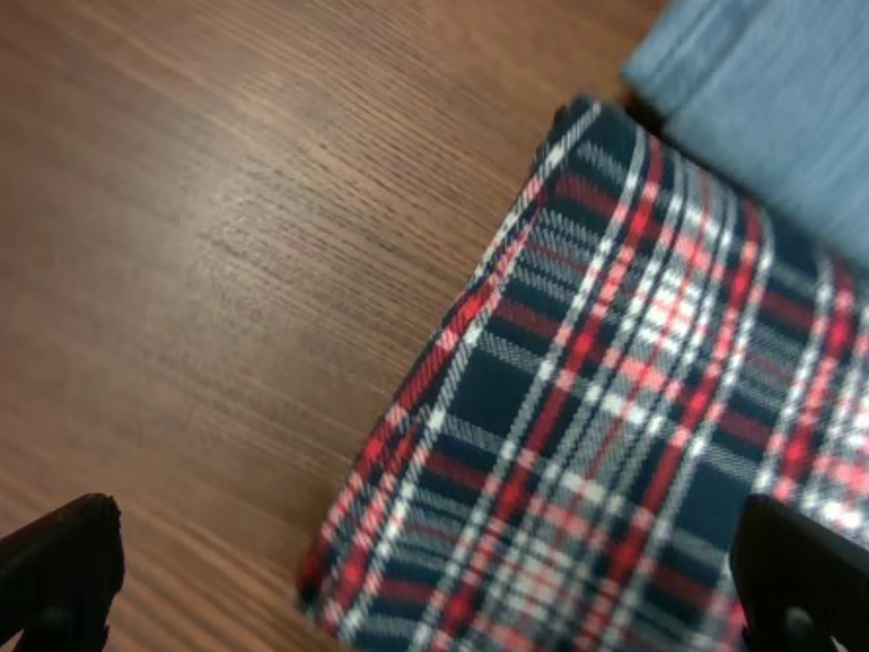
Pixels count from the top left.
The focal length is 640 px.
How do I reposition the tool tip sideways and up or down so it's aimed at the denim (millimetres)?
=> right: 129, up: 50
Is the fingertip distance to the plaid shirt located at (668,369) shorter than 200 millimetres?
=> yes
What's the forward offset of the denim from the fingertips along the tool axis (millimetres)? Leave out the unit.
=> 138
